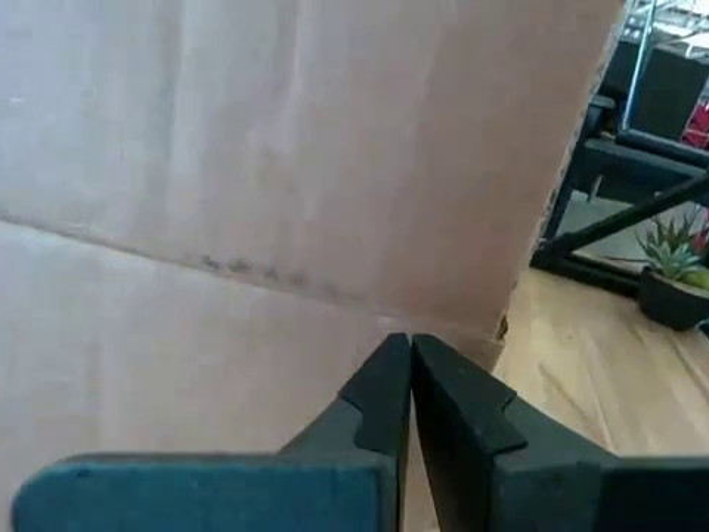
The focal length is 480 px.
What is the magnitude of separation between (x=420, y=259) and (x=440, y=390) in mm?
45

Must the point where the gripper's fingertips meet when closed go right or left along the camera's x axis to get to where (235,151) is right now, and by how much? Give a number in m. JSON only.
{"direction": "left", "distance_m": 0.042}

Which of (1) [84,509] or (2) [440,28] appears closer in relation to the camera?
(1) [84,509]

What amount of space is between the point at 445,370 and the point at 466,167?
0.049 metres

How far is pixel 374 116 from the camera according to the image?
0.109m

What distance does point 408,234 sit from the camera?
0.383ft

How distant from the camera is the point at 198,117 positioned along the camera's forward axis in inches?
4.54

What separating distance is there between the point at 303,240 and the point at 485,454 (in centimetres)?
7.4

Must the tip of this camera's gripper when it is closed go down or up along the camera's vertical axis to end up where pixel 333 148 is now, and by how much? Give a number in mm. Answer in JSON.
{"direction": "up", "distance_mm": 48}

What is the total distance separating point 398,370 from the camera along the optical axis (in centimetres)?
8.3

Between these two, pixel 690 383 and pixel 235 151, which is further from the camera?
pixel 690 383

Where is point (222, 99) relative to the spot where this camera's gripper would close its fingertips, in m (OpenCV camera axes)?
(-0.044, -0.059, 0.004)

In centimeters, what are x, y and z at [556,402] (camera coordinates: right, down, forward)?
(15.5, 10.5, 36.0)

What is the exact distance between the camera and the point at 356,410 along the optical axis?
6.8 cm

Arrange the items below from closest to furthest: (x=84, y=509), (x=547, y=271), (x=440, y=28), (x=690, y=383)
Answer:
1. (x=84, y=509)
2. (x=440, y=28)
3. (x=690, y=383)
4. (x=547, y=271)

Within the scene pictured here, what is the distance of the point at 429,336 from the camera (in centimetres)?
10.3

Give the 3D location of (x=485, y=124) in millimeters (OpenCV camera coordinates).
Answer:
(29, -31, 106)

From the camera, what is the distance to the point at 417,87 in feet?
0.347

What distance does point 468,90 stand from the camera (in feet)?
0.342

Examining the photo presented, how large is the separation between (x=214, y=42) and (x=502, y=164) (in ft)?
0.234

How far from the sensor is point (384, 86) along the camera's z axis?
0.107 meters

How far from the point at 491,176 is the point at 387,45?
3.7 cm

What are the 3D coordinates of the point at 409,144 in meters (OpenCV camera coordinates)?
(0.013, -0.028, 0.110)

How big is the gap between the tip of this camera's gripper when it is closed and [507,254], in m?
0.033

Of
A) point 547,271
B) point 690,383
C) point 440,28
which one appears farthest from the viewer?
point 547,271

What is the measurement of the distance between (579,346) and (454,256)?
0.390m

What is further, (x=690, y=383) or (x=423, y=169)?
(x=690, y=383)
